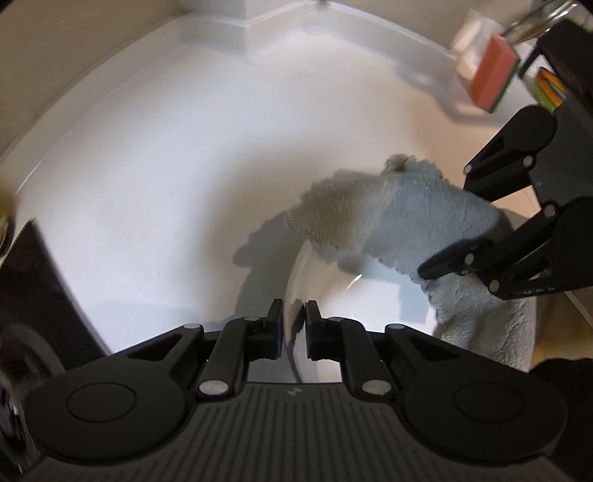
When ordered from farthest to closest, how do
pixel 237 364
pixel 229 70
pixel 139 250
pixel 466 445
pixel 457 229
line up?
1. pixel 229 70
2. pixel 139 250
3. pixel 457 229
4. pixel 237 364
5. pixel 466 445

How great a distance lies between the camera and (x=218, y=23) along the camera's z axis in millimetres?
286

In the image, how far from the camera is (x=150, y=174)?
0.250 m

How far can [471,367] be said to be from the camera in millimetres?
59

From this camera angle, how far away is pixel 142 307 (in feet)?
0.663

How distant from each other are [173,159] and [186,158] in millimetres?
15

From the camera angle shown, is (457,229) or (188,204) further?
(188,204)

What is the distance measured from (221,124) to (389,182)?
21.2cm

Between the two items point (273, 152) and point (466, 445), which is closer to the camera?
point (466, 445)

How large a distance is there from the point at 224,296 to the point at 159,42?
0.400 meters

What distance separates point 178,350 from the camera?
7.3 cm

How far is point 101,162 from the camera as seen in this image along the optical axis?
0.842 ft

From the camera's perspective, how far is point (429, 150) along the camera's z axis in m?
0.272

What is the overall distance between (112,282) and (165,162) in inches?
5.23

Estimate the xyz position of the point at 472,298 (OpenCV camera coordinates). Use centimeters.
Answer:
(12.4, 3.9, 16.4)

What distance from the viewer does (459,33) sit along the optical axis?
0.271 m

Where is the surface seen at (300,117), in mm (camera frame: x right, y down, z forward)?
(3, -138, 281)

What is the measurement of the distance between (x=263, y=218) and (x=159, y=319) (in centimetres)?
12.3

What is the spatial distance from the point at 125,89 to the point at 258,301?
0.371m

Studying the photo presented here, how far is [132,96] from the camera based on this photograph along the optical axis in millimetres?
299

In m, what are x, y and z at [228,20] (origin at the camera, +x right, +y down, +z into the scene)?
(-0.096, -0.309, 0.281)

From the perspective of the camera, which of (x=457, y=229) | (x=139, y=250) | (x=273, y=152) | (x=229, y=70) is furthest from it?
(x=229, y=70)

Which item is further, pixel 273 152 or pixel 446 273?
pixel 273 152
